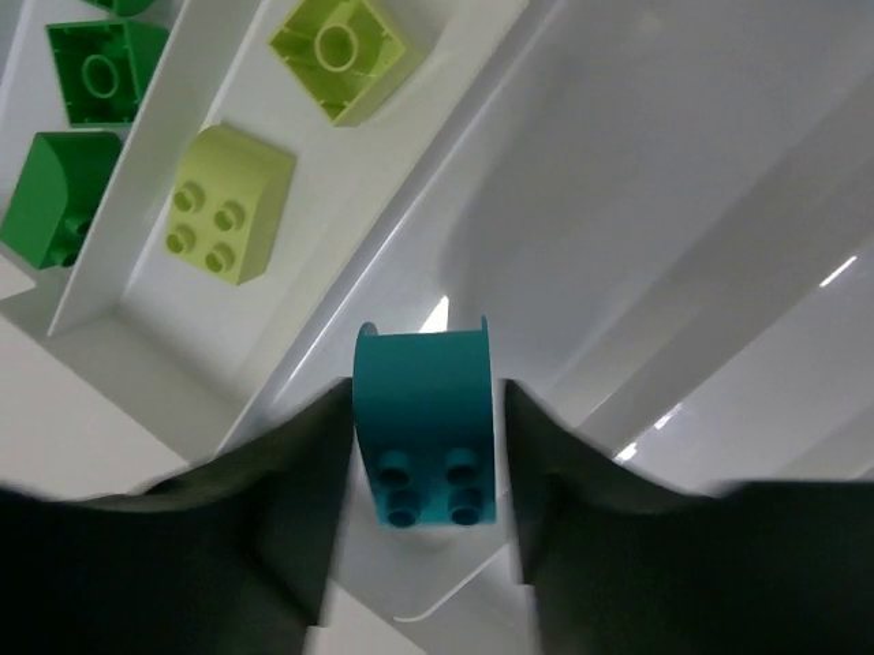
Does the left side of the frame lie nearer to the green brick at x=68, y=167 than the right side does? yes
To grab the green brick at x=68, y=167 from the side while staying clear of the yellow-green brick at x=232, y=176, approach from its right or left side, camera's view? left
